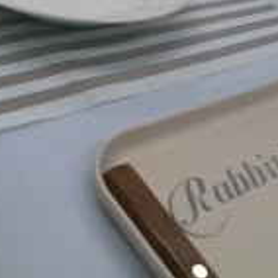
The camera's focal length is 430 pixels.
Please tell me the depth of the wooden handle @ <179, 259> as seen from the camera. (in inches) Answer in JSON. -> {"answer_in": 7.0}
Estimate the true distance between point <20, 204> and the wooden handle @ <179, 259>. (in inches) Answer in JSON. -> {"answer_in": 3.0}
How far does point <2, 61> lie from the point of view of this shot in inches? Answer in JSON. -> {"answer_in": 10.7}
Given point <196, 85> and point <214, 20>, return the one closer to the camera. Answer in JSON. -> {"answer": "point <196, 85>"}
